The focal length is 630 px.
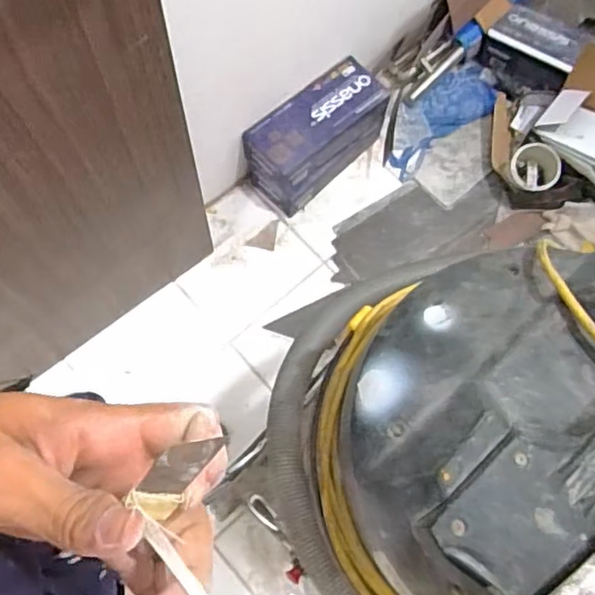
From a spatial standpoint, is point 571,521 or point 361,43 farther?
point 361,43

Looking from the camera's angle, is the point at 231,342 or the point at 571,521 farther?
the point at 231,342

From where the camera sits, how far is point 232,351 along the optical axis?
150.5 cm

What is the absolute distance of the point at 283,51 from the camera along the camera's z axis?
54.68 inches

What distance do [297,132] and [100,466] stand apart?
1.307 m

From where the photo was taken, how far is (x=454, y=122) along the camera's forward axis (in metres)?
1.724

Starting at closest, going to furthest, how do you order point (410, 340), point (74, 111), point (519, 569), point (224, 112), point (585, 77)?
point (519, 569), point (410, 340), point (74, 111), point (224, 112), point (585, 77)

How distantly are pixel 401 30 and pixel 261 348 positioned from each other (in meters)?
0.923

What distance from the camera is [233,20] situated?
1225 mm

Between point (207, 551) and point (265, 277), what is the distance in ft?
4.430

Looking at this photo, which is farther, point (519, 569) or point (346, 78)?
point (346, 78)

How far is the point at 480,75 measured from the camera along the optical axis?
5.766 feet

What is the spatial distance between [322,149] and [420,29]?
1.688 feet

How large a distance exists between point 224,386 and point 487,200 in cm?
83.9

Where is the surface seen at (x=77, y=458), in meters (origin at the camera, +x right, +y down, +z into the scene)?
(-0.085, 0.062, 0.245)

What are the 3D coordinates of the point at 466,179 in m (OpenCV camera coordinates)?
(0.452, -0.317, 1.664)

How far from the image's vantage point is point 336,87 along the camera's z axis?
59.38 inches

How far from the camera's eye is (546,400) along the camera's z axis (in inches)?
20.25

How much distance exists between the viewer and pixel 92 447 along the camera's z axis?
0.245 m

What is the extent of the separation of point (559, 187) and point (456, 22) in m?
0.551

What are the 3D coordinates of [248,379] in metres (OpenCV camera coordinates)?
(-0.113, 0.190, 1.460)

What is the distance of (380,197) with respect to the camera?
167.3 centimetres

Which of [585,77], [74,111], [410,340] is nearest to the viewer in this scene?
[410,340]
